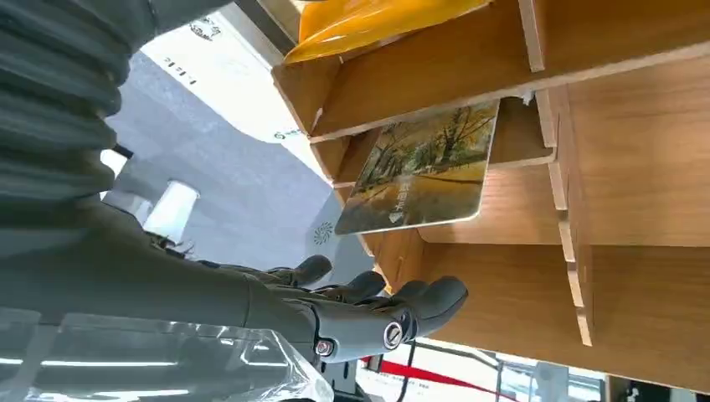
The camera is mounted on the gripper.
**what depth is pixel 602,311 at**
Roughly 0.171 metres from the viewpoint.

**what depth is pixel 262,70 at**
Roughly 0.207 metres from the viewpoint.

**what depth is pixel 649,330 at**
Roughly 0.157 metres from the viewpoint.

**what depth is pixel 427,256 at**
Roughly 0.247 metres from the viewpoint.

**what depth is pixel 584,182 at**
Roughly 0.167 metres from the viewpoint.

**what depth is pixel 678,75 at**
Roughly 0.123 metres from the viewpoint.

